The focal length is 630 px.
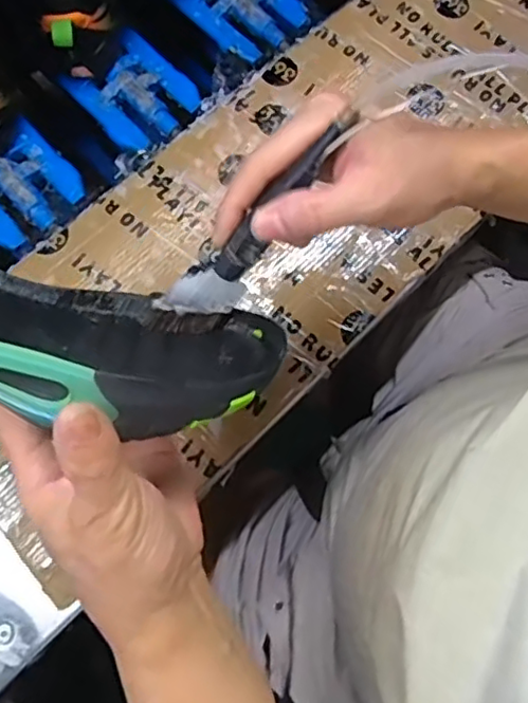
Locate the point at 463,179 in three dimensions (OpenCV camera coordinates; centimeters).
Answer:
(10.2, -8.9, 30.5)

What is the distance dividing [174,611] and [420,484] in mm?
144

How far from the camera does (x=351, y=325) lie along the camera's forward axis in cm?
50.9

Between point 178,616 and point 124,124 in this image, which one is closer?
point 178,616

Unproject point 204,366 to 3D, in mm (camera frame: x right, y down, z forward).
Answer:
(-31, 4, 344)

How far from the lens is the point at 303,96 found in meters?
0.543

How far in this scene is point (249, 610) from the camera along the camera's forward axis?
2.022 ft

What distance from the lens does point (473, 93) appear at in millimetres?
543

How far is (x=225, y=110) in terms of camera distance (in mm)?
536

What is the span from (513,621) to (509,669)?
0.065 feet

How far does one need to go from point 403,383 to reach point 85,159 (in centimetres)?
50.0

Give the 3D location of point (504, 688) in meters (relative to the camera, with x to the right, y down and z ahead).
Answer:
(0.099, 0.134, 0.280)

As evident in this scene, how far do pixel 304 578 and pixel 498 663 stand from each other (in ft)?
1.058

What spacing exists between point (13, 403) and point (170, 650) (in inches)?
5.38

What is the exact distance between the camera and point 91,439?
0.272 meters

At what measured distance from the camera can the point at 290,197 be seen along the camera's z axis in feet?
0.969

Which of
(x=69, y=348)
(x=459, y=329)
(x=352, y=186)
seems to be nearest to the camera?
(x=352, y=186)

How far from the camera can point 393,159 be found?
29.4cm

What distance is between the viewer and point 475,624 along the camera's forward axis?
0.303 m

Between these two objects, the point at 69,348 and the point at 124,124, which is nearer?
the point at 69,348

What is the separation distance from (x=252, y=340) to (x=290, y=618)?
32.7 cm

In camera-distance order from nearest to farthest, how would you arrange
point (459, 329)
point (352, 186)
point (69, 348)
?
point (352, 186) < point (69, 348) < point (459, 329)
